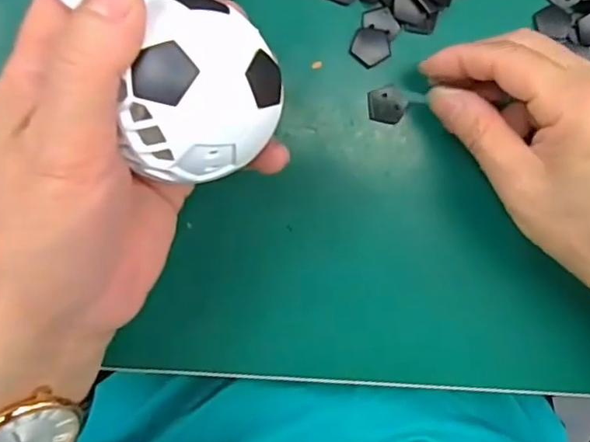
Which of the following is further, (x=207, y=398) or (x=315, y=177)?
(x=207, y=398)

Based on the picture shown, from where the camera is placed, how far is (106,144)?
6.98 inches

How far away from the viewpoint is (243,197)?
0.901 feet

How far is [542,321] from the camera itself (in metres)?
0.282

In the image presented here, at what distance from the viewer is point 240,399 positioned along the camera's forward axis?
0.315 m

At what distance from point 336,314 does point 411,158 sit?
84 mm

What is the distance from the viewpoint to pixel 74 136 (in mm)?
172

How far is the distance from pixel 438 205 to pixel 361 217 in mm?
39

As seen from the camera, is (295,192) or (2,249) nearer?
(2,249)

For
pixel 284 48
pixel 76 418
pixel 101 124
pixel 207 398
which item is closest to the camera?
pixel 101 124

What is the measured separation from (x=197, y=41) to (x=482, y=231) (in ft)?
0.572

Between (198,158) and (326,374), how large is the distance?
0.141 metres

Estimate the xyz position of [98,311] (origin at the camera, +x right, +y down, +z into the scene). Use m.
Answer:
(-0.061, 0.027, 0.203)

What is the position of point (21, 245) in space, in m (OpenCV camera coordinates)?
(-0.074, 0.005, 0.177)

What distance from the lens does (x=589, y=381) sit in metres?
0.276

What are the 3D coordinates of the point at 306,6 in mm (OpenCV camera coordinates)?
(5, -103, 267)

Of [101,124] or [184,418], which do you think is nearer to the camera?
[101,124]

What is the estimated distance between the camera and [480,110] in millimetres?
230

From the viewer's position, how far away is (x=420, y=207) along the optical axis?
0.929 ft

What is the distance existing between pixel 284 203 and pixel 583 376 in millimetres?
169

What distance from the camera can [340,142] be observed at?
27.6 centimetres

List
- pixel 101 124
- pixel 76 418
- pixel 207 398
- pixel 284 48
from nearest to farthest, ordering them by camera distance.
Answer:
pixel 101 124 < pixel 76 418 < pixel 284 48 < pixel 207 398

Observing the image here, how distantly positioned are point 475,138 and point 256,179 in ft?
0.339
